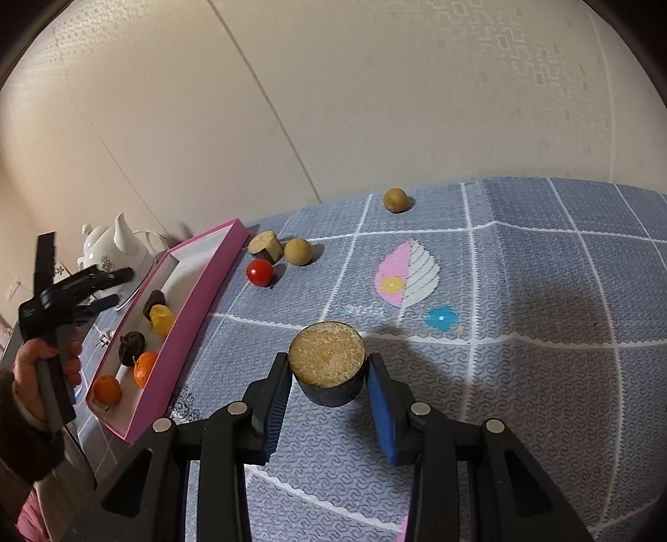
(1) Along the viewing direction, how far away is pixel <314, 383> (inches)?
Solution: About 4.2 in from the camera.
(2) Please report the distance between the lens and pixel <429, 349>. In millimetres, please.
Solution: Looks like 138 mm.
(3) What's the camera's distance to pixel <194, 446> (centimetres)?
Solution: Pixel <194, 446> sits about 6.3 cm away.
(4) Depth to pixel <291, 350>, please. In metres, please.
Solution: It's roughly 0.119 m from the lens.
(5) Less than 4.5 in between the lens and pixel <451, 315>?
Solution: no
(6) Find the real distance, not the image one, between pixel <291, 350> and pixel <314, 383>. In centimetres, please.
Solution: roughly 2.1 cm
